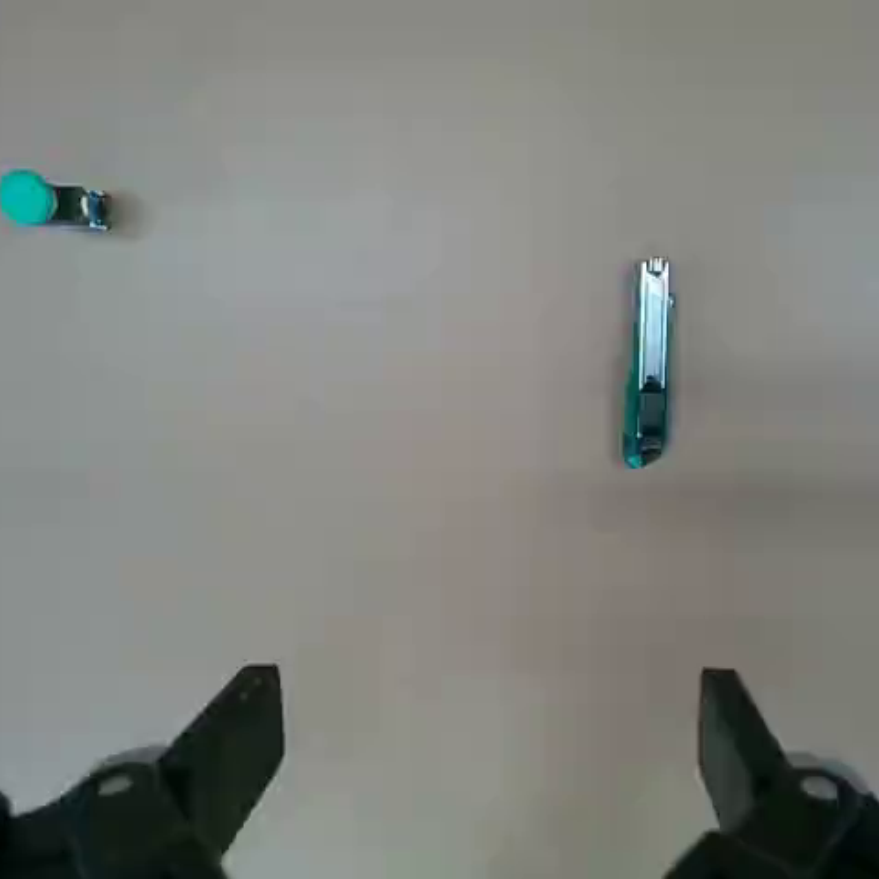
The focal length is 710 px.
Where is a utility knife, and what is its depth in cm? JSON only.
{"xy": [652, 367], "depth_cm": 58.0}
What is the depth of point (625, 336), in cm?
58.6
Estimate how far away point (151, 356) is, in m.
0.590
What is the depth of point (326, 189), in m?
0.565
